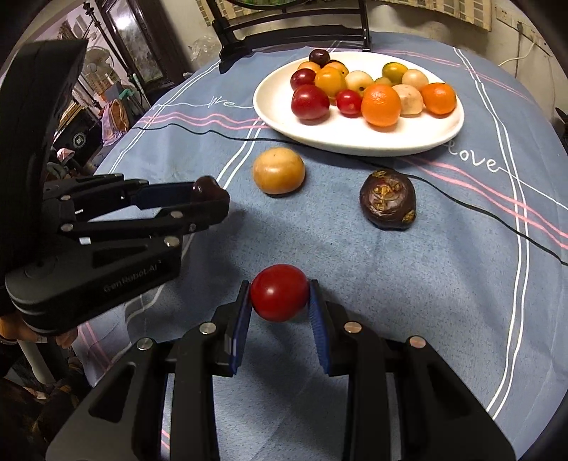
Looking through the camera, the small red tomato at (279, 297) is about 10 cm away.
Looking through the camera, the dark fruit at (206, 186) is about 15 cm away.
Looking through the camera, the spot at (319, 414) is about 10 cm away.
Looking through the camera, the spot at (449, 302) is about 11 cm away.
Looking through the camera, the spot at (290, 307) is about 10 cm away.
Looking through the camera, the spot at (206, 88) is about 37 cm away.
